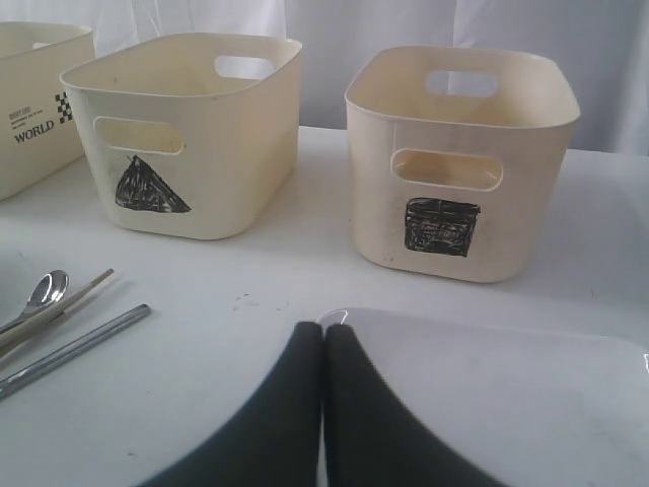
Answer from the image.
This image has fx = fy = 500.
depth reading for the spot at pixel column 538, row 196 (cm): 36.9
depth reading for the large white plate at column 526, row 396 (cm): 33.2
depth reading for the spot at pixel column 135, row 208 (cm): 48.1
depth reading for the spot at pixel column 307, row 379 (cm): 8.8
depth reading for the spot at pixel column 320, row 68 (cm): 78.4
